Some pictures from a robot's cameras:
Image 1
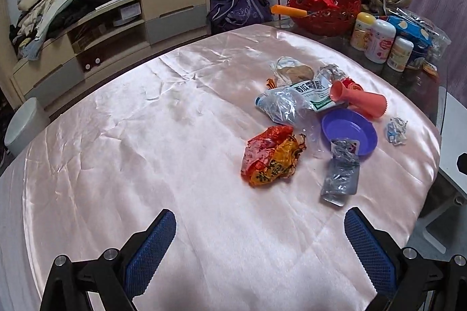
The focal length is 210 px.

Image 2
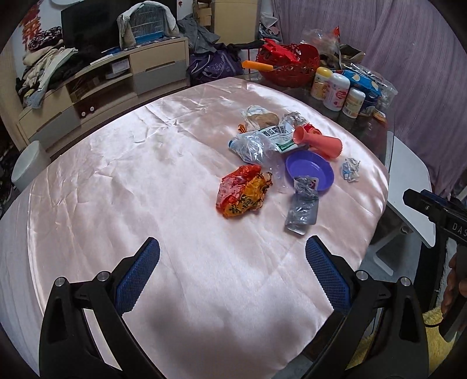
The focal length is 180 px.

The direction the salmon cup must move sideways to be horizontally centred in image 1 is left.
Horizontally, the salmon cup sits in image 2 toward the right.
